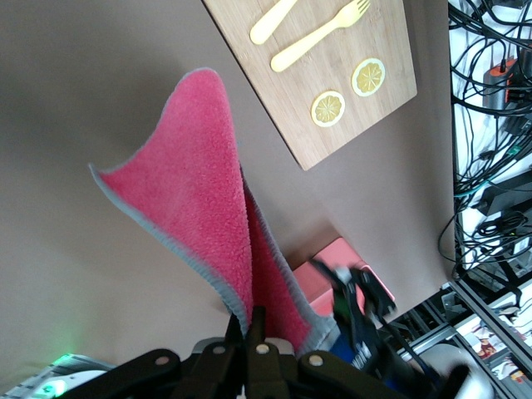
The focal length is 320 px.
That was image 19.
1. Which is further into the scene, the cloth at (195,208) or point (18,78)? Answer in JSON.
{"result": "point (18,78)"}
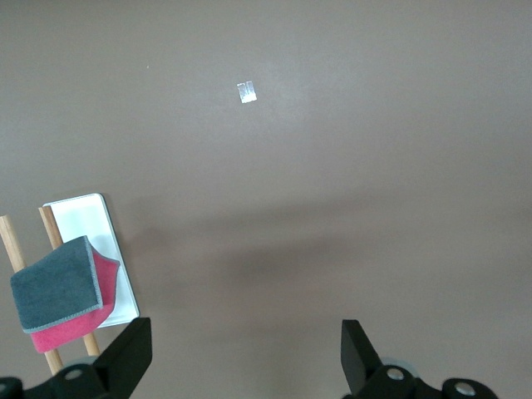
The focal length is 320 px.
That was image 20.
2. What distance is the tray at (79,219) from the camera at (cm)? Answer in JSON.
{"result_cm": 54.8}
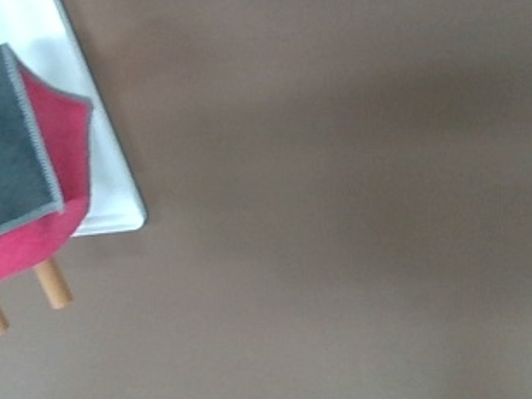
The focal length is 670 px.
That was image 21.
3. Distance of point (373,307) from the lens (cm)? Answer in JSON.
{"result_cm": 53.7}
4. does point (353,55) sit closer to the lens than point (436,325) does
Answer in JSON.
{"result": true}
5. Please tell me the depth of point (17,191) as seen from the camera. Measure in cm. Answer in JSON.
{"result_cm": 41.0}
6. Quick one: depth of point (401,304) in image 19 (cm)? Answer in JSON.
{"result_cm": 115.7}
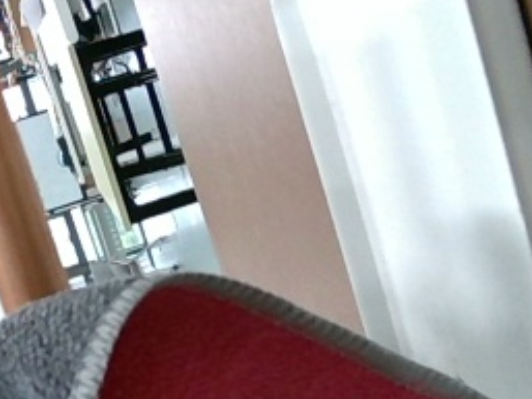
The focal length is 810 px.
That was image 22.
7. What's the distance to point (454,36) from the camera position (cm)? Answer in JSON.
{"result_cm": 16.4}
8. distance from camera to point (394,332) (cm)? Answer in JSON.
{"result_cm": 25.3}
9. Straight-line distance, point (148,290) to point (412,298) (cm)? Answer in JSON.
{"result_cm": 9.7}
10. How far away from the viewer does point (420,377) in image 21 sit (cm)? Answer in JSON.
{"result_cm": 56.9}
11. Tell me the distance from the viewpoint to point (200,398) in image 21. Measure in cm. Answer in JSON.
{"result_cm": 64.7}
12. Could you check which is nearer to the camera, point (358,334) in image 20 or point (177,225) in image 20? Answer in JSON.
{"result": "point (358,334) in image 20"}
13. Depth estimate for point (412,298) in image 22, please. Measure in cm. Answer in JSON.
{"result_cm": 23.0}
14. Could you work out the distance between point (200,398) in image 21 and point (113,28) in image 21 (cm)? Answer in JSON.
{"result_cm": 36.7}
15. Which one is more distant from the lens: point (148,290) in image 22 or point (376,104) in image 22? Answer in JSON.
{"result": "point (376,104) in image 22"}
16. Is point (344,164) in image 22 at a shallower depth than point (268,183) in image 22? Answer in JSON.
{"result": true}
